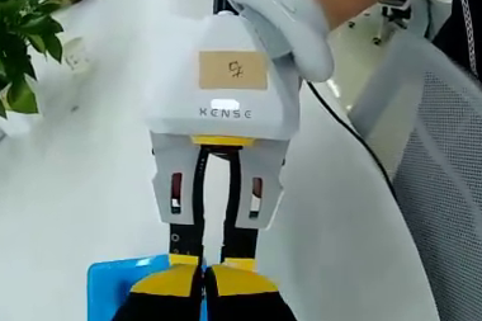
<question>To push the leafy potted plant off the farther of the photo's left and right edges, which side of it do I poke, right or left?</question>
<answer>left</answer>
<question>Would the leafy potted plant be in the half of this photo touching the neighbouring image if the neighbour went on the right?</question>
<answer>no</answer>
